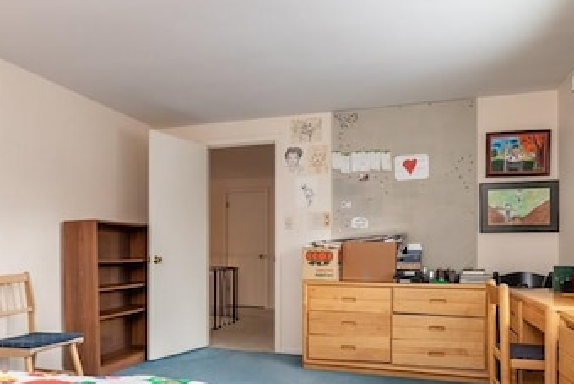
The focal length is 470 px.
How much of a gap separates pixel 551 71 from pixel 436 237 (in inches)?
56.3

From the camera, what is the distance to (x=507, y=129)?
3.96 meters

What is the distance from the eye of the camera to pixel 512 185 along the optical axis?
3.91 meters

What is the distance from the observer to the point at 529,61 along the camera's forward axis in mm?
3279

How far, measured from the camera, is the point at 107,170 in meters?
4.10

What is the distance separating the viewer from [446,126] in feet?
13.4

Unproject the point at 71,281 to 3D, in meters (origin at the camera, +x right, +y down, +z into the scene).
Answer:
(-1.67, 0.70, 3.48)

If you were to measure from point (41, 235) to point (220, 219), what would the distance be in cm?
426

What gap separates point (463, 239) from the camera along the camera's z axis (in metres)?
3.96

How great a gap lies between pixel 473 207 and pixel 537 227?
491 mm

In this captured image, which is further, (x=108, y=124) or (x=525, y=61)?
(x=108, y=124)

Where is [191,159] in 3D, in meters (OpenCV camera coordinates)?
(-0.90, -0.28, 4.42)

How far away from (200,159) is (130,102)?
832 mm

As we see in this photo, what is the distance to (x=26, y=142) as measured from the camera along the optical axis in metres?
3.24

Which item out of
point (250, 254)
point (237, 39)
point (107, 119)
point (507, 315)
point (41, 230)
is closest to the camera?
point (507, 315)

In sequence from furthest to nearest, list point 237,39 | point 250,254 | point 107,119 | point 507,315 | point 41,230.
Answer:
1. point 250,254
2. point 107,119
3. point 41,230
4. point 237,39
5. point 507,315

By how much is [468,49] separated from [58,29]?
242 centimetres

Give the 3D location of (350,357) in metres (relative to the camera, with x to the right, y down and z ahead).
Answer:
(0.50, 1.32, 3.65)

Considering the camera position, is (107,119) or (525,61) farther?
(107,119)

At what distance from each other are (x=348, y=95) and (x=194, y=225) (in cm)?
183

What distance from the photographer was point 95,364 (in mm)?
3317

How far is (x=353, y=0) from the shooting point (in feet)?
8.01

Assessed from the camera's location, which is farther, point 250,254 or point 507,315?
point 250,254
